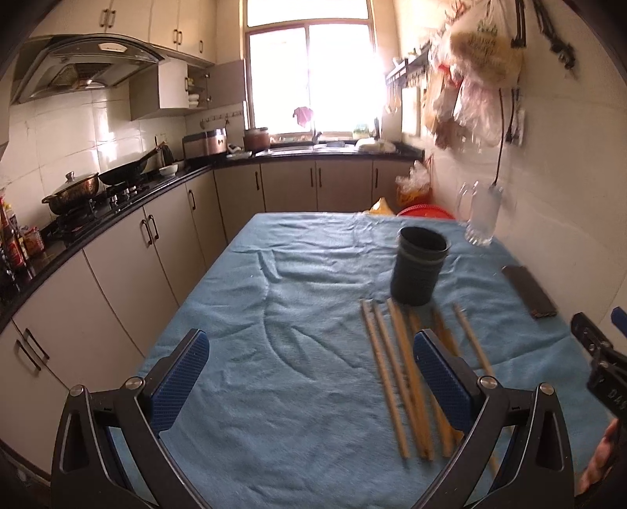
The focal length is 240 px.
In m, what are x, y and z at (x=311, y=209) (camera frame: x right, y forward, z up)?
(-0.005, 1.650, 0.359)

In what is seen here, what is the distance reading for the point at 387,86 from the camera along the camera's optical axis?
149.4cm

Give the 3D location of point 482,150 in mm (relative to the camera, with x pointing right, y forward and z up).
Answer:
(665, 693, 431)

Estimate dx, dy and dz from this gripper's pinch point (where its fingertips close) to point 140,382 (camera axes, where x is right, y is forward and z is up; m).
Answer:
(-0.062, -0.068, -0.009)

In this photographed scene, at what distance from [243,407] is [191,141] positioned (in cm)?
175.1

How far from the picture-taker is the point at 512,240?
0.58m

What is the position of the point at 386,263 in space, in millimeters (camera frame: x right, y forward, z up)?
(145, 459, -4)

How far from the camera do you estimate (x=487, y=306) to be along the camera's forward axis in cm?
33.0

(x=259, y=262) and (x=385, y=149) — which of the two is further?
(x=385, y=149)

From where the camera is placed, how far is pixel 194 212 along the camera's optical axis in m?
1.35

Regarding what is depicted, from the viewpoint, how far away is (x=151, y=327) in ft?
3.18

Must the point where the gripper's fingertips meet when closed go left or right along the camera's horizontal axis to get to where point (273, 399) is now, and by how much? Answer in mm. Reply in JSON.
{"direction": "left", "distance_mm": 42}

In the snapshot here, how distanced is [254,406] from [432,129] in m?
1.25

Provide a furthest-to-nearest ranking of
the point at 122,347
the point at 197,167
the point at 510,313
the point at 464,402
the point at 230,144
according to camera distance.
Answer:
the point at 230,144 > the point at 197,167 > the point at 122,347 > the point at 510,313 > the point at 464,402

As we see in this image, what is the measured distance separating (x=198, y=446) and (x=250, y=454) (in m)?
0.06

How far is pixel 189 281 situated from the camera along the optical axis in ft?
4.38

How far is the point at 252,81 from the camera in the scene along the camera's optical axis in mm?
1705

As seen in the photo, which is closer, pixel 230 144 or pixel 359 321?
pixel 359 321

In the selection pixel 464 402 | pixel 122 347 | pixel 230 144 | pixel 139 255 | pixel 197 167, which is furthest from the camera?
pixel 230 144

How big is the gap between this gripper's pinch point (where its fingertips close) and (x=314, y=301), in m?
0.24

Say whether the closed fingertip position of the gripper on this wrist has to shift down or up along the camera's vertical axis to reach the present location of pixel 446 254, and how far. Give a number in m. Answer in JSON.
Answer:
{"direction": "up", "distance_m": 0.044}

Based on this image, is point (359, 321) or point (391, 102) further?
point (391, 102)

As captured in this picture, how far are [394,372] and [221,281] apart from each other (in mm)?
326

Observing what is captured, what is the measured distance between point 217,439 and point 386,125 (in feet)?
6.90

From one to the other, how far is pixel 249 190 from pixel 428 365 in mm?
1687

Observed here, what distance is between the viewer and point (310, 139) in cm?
185.8

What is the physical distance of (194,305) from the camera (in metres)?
0.36
